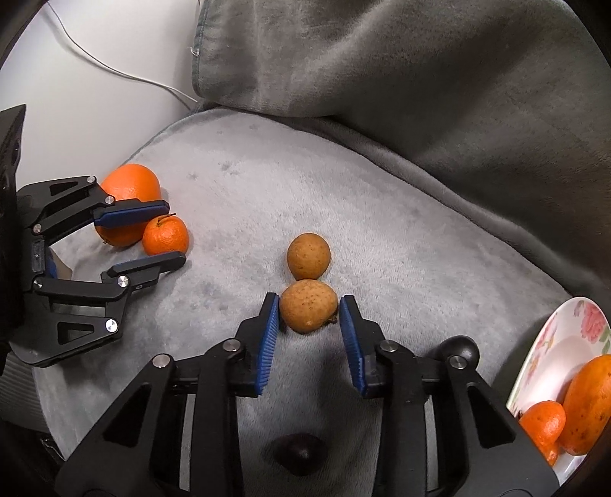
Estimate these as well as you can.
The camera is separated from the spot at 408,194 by 16.6 centimetres.
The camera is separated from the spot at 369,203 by 16.4 centimetres.
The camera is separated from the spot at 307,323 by 10.8 centimetres.
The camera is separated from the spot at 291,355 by 11.4 centimetres.
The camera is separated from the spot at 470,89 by 9.9 centimetres.
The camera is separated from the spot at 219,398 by 5.2 centimetres.
